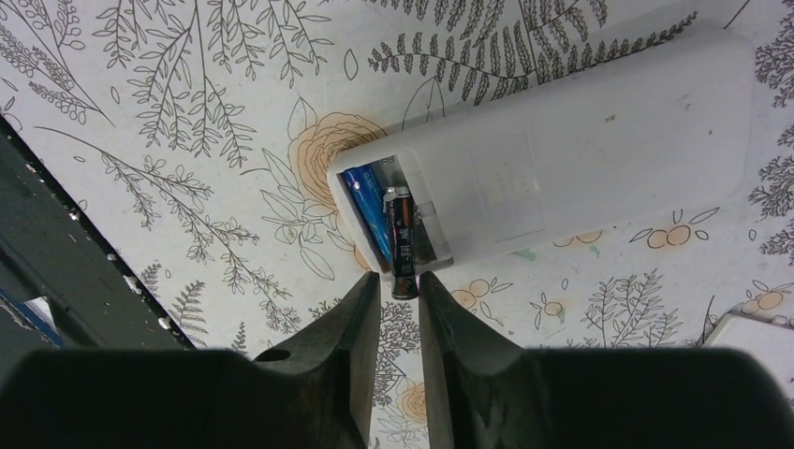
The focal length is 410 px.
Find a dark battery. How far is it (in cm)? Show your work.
Location: (398, 201)
Endpoints: (398, 187), (403, 299)
Size in the image = √((403 − 398)² + (299 − 187)²) = 112 px
Physical size ≈ 4.2 cm
Distance from the camera = focal length × physical size ÷ size in the image = 410 × 4.2 ÷ 112 = 15.4 cm
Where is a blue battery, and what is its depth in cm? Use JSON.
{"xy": [360, 175], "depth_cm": 13.9}
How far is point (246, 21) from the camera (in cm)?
12.7
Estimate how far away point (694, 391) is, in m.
0.032
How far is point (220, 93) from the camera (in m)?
0.139
